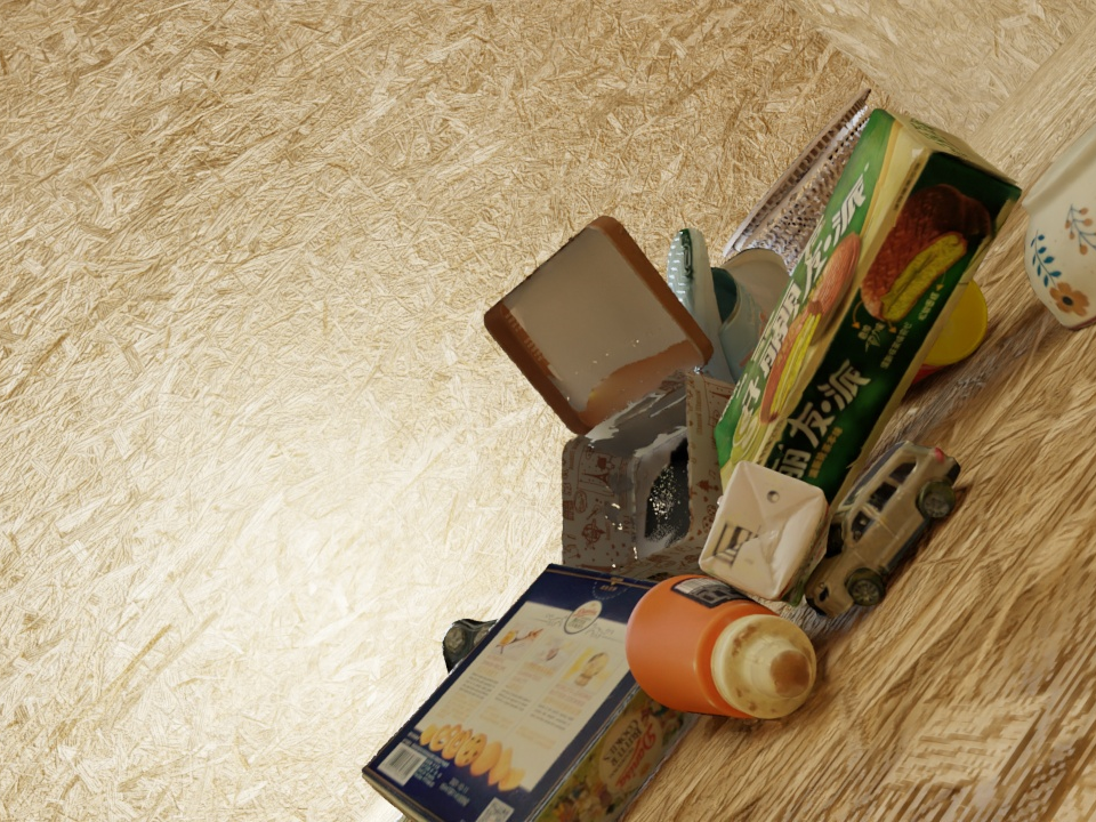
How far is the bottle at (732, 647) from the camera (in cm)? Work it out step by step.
Edges: (625, 653), (816, 653)
True size ≈ 8.5 cm
Size in the image = 816 − 625 = 191 px
Focal length ≈ 1050 px
Depth = focal length × true size / size in the image = 1050 × 8.5 / 191 = 46.7 cm
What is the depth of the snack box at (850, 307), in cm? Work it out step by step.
Edges: (953, 135), (782, 475)
True size ≈ 22.5 cm
Size in the image = √((953 − 782)² + (475 − 135)²) = 381 px
Depth = focal length × true size / size in the image = 1050 × 22.5 / 381 = 62.0 cm
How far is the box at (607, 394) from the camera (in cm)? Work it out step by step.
Edges: (582, 230), (693, 572)
True size ≈ 27.1 cm
Size in the image = √((693 − 582)² + (572 − 230)²) = 360 px
Depth = focal length × true size / size in the image = 1050 × 27.1 / 360 = 79.0 cm
